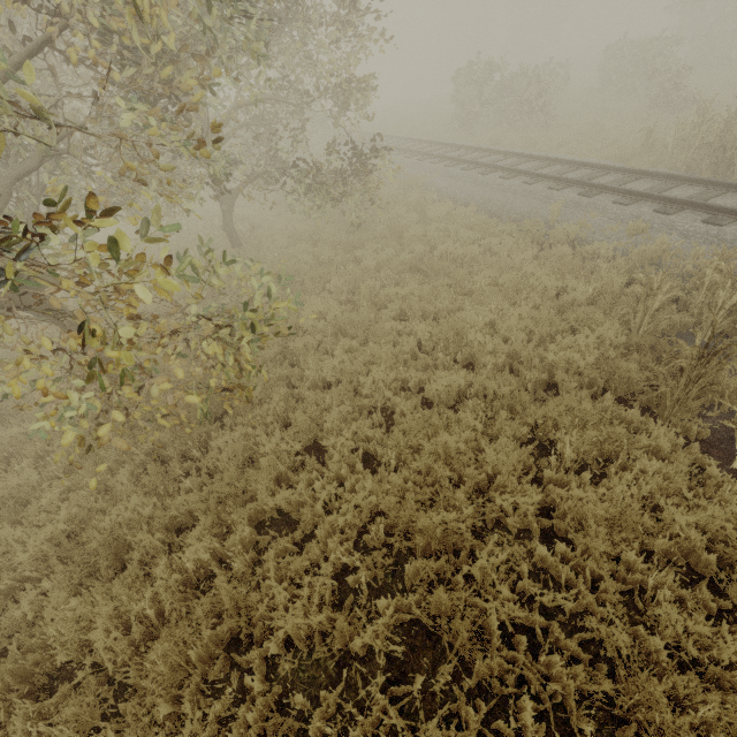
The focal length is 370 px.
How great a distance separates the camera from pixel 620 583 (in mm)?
3592

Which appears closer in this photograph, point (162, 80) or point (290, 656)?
point (290, 656)

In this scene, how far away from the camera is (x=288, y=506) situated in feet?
15.1

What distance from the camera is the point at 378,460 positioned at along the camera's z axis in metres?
5.15

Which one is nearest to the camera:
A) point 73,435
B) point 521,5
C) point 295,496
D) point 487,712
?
point 487,712

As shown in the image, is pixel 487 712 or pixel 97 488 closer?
pixel 487 712

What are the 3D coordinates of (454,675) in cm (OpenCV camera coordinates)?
(78, 278, 334)

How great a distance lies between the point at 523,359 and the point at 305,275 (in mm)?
5945

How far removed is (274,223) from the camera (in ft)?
41.8

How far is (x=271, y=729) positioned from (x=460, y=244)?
8.88 metres

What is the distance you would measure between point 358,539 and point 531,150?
674 inches

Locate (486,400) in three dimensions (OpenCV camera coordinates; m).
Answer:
(1.73, 0.46, 5.39)

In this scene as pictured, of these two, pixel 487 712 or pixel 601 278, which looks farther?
pixel 601 278

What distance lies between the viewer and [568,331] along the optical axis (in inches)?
255

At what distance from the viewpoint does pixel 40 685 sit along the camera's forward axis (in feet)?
12.3

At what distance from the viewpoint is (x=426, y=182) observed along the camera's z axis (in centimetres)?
1387

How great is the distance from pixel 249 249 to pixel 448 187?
7.34 m

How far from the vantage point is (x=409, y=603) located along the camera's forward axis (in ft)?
12.0

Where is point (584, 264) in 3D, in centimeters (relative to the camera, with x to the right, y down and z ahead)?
(447, -216, 762)

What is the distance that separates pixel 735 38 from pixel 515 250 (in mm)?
32682

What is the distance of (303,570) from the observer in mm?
4035

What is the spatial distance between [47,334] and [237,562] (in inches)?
315

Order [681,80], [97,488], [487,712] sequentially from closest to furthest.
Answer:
1. [487,712]
2. [97,488]
3. [681,80]
